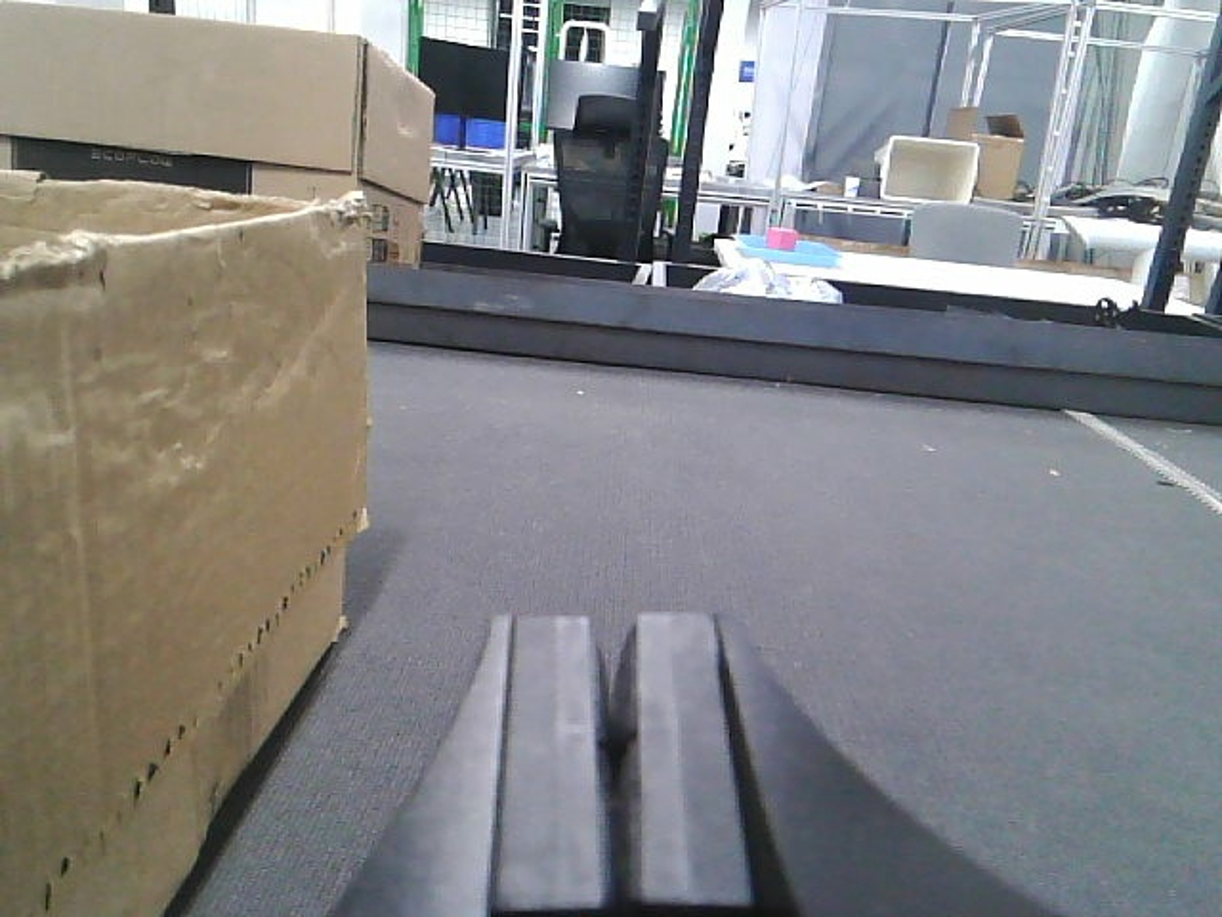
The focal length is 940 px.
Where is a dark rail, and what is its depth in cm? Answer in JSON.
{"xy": [802, 335], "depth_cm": 95.0}
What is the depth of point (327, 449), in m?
0.442
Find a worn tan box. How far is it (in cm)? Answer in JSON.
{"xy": [174, 518], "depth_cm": 24.4}
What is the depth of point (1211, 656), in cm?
42.5
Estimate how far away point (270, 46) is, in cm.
90.7
